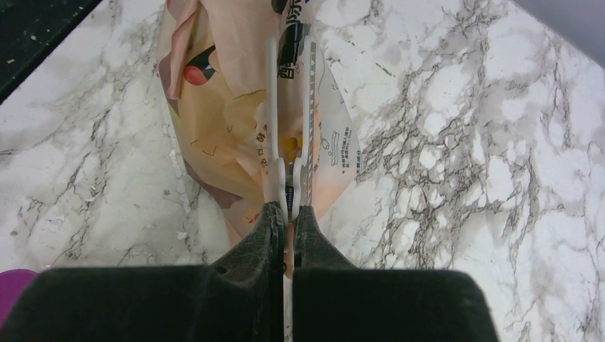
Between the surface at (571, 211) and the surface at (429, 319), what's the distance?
Straight line: 47.7 centimetres.
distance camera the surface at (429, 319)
Somewhere near 3.0 centimetres.
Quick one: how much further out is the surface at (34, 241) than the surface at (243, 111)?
by 3.4 centimetres
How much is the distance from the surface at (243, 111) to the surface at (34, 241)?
Best guess: 19.4 centimetres.
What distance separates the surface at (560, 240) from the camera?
It's 36.8 centimetres away.
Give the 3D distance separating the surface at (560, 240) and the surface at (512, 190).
Roughly 8.5 centimetres.
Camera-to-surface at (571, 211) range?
The camera is 38.2 centimetres from the surface at (571, 211).
